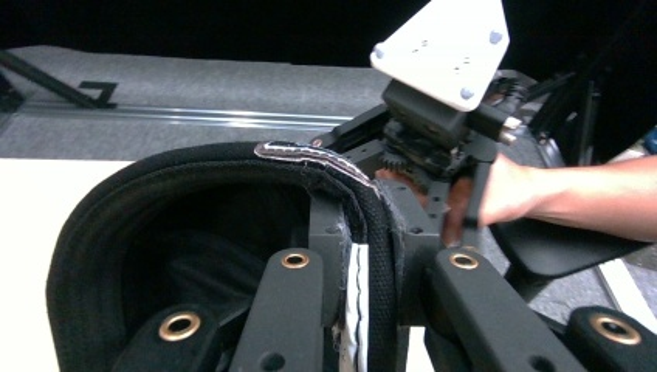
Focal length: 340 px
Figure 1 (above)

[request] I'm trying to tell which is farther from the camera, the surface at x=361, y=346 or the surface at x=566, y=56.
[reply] the surface at x=566, y=56
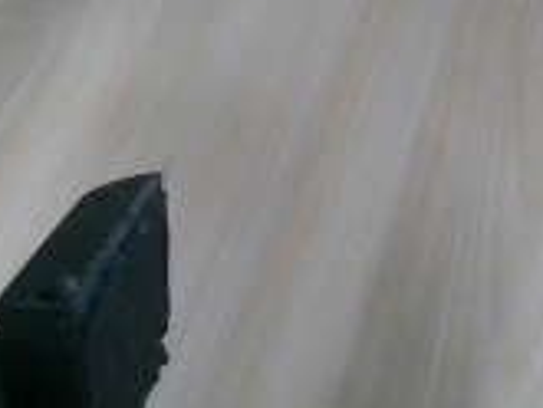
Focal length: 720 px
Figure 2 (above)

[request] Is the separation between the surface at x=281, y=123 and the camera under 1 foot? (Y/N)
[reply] Y
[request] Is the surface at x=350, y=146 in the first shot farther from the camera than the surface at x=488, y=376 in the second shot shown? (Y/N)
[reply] Y
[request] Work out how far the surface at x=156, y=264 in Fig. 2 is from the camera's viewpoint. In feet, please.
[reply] around 0.3 feet
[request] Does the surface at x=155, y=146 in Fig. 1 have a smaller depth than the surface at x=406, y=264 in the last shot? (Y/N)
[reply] N
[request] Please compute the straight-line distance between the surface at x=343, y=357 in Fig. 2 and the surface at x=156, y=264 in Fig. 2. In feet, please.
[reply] around 0.3 feet
